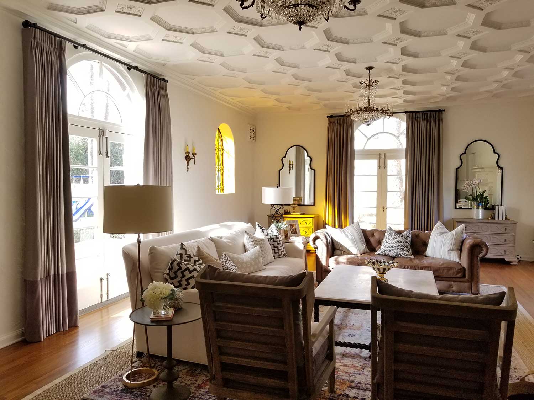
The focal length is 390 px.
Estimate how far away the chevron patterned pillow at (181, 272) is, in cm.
308.0
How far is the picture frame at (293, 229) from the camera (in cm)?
618.4
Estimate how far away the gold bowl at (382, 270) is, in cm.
356.1
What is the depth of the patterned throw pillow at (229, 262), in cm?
343.9
